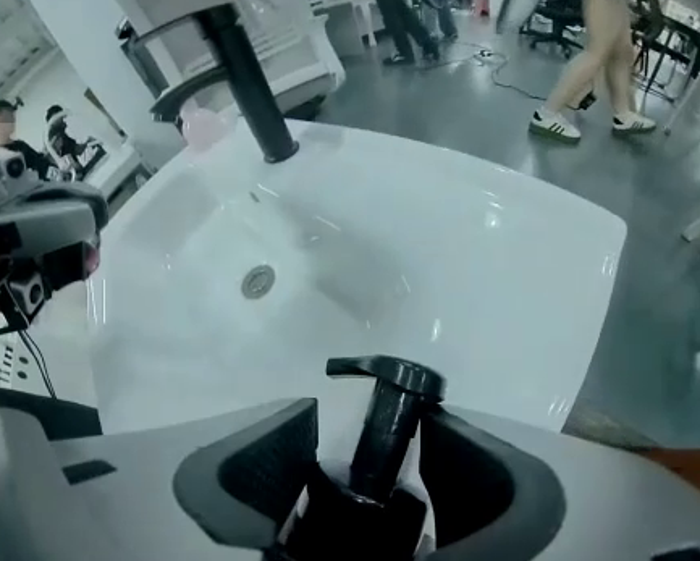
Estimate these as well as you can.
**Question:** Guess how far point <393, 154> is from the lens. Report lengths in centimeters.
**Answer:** approximately 21.7 cm

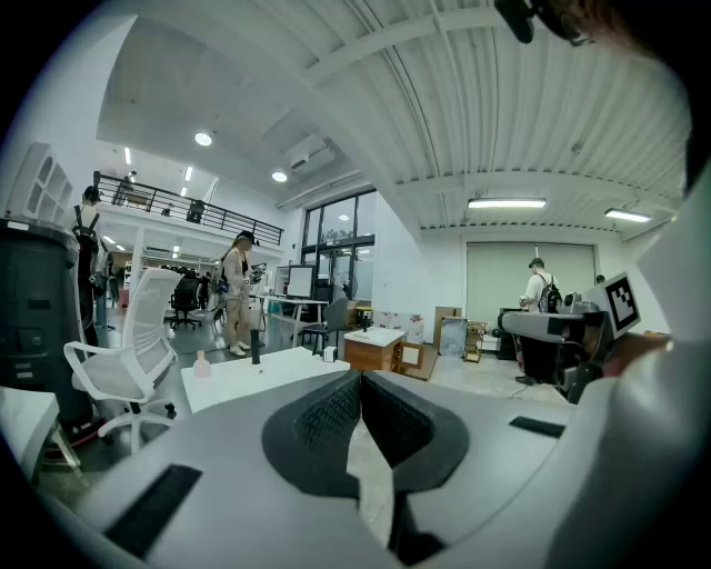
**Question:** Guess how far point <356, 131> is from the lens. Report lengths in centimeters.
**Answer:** approximately 132.9 cm

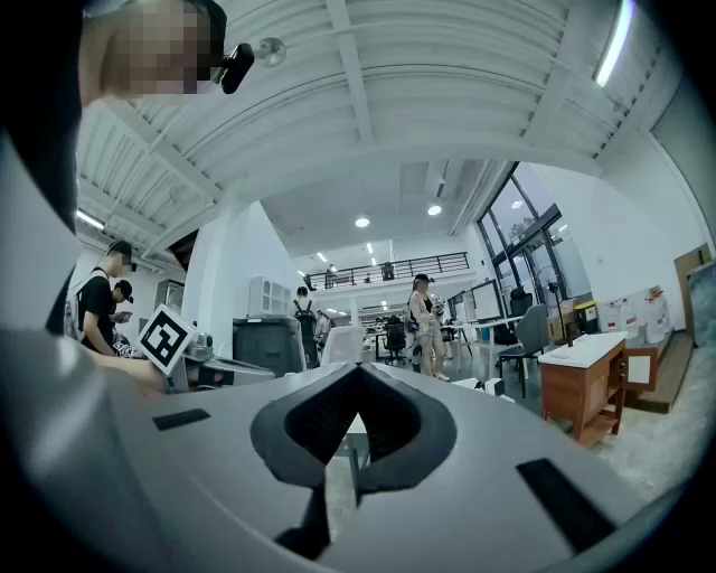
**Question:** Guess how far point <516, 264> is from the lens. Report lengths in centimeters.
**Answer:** approximately 414.5 cm

